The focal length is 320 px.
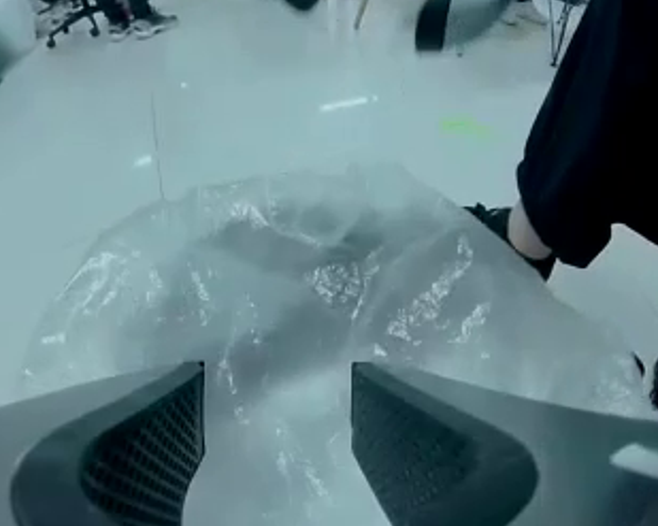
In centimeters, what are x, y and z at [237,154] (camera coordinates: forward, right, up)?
(70.7, -21.3, 25.6)

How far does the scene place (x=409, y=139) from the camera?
0.758 m

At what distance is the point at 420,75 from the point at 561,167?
32.44 inches

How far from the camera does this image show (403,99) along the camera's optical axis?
34.01 inches

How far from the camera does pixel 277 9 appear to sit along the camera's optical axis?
1.363m

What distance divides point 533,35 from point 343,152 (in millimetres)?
1486

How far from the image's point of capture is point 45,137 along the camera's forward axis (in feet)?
2.476

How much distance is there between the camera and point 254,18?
128.9cm

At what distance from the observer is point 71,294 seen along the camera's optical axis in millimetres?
482

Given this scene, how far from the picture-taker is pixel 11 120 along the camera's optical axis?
0.830 meters

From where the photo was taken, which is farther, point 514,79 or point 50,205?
point 514,79

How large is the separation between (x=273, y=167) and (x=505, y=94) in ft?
2.668

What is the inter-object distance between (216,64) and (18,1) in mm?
2025

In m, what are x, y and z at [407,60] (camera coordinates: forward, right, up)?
(1.011, 0.302, 0.705)

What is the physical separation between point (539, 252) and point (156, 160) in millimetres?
805

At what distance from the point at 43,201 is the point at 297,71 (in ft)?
2.825

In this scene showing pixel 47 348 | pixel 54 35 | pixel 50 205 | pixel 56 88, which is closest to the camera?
pixel 47 348

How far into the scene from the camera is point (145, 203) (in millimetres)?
612

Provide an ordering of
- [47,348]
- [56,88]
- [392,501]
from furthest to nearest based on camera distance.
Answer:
[56,88] → [47,348] → [392,501]

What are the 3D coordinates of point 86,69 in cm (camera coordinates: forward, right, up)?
(103.8, -108.8, 86.5)

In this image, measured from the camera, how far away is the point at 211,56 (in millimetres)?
1028

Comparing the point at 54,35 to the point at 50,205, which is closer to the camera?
the point at 50,205

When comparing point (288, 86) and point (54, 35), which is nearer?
point (288, 86)
